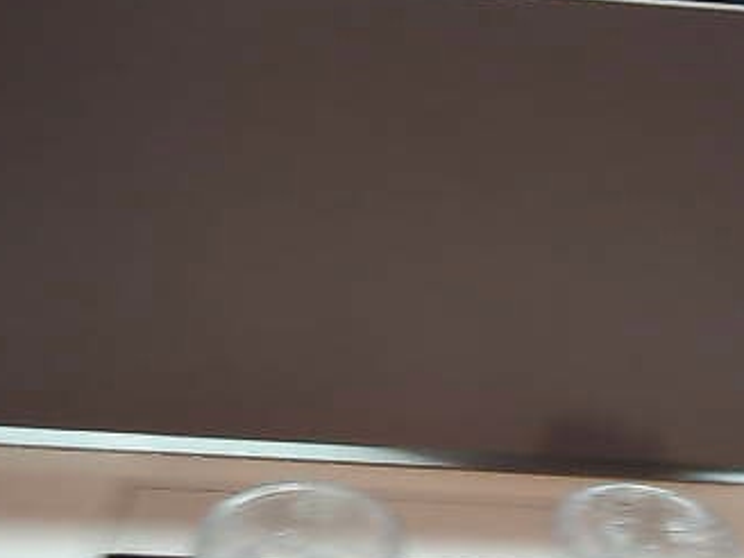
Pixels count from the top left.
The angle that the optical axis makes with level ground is 20°.
